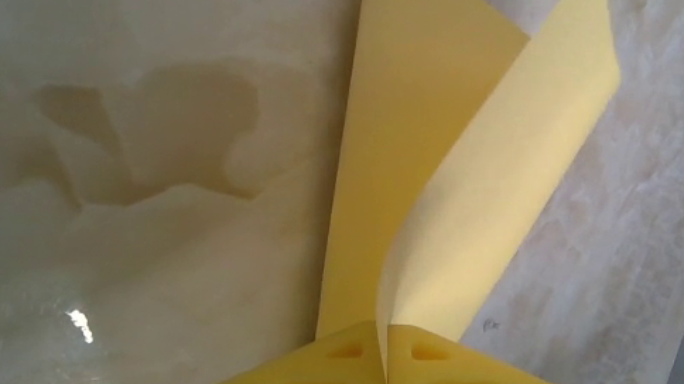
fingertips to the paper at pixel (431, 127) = 46 mm
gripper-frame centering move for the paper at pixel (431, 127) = 9 mm to the right, then 25 mm up
